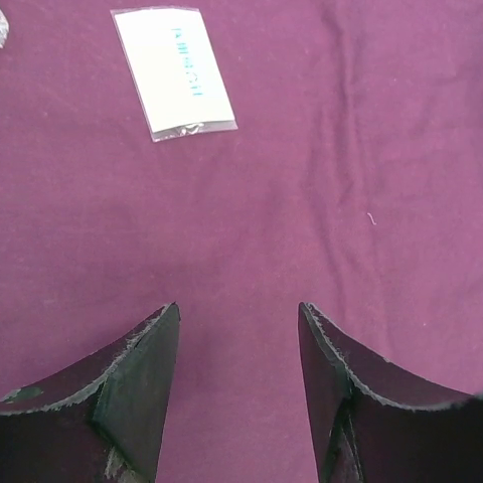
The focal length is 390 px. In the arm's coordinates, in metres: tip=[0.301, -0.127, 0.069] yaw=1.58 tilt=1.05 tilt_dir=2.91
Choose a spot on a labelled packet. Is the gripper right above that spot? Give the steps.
Labelled packet: at (164, 39)
Where the gripper would land: (200, 309)
Error right in the image ≈ -0.026 m
Error up in the image ≈ 0.142 m
Image right, in the arm's axes = (cos(yaw), sin(yaw)) = (cos(1.58), sin(1.58)) = (-0.009, 1.000)
Image up, in the arm's axes = (-sin(yaw), cos(yaw)) = (-1.000, -0.009)
Move = error right × image right + error up × image up = -0.026 × (-0.009, 1.000) + 0.142 × (-1.000, -0.009) = (-0.142, -0.027) m
Target = tip + move = (0.301, -0.127) + (-0.142, -0.027) = (0.159, -0.154) m
Distance to move = √((-0.142)² + (-0.027)²) = 0.145 m
Lined up (within 0.02 m)? 0.145 ≥ 0.02, so no
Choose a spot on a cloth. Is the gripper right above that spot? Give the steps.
Cloth: at (391, 186)
Where the gripper would land: (200, 309)
Error right in the image ≈ 0.130 m
Error up in the image ≈ 0.083 m
Image right, in the arm's axes = (cos(yaw), sin(yaw)) = (cos(1.58), sin(1.58)) = (-0.009, 1.000)
Image up, in the arm's axes = (-sin(yaw), cos(yaw)) = (-1.000, -0.009)
Move = error right × image right + error up × image up = 0.130 × (-0.009, 1.000) + 0.083 × (-1.000, -0.009) = (-0.084, 0.129) m
Target = tip + move = (0.301, -0.127) + (-0.084, 0.129) = (0.217, 0.002) m
Distance to move = √((-0.084)² + 0.129²) = 0.154 m
Lined up (within 0.02 m)? 0.154 ≥ 0.02, so no
